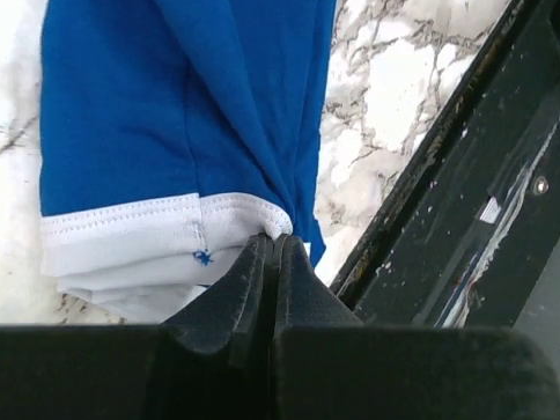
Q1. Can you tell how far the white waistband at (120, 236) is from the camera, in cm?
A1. approximately 15.4 centimetres

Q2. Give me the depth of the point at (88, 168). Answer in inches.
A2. approximately 6.1 inches

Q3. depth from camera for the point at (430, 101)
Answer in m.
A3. approximately 0.236 metres

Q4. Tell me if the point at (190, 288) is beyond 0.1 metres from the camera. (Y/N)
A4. Y

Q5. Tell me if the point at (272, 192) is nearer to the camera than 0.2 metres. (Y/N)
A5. Y

